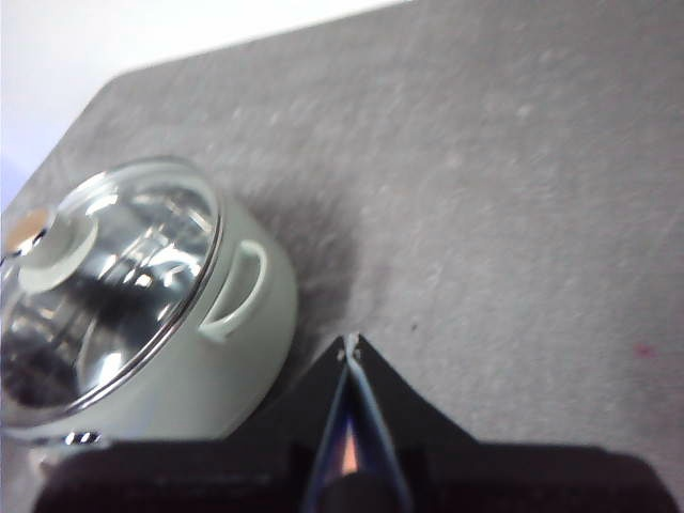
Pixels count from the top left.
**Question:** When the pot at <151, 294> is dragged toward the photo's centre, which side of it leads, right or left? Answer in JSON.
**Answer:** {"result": "right"}

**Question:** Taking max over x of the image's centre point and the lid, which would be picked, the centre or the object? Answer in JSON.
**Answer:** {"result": "the centre"}

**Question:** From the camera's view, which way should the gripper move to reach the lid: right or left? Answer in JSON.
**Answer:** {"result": "left"}

